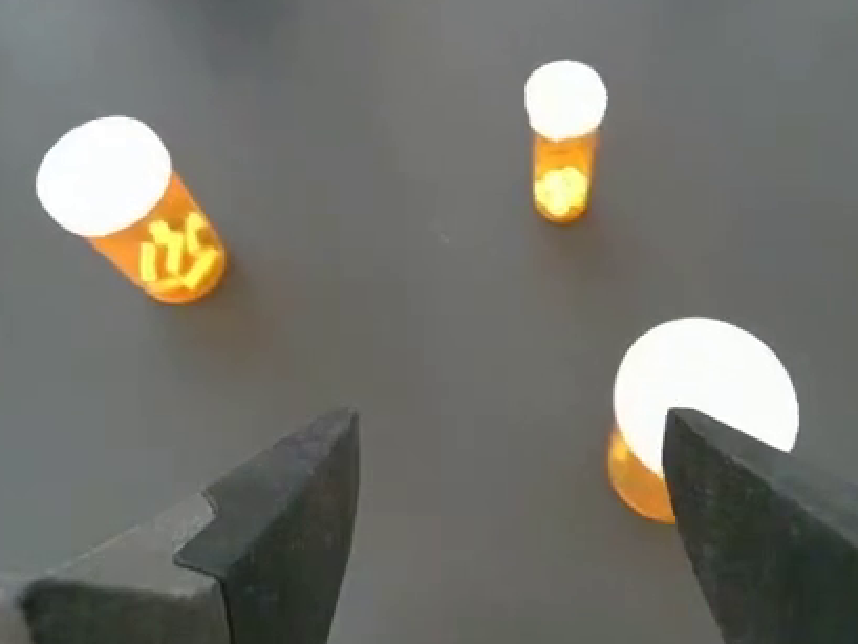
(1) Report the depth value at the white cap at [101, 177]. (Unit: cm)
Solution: 23.8
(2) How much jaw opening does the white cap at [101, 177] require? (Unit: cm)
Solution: 4.5
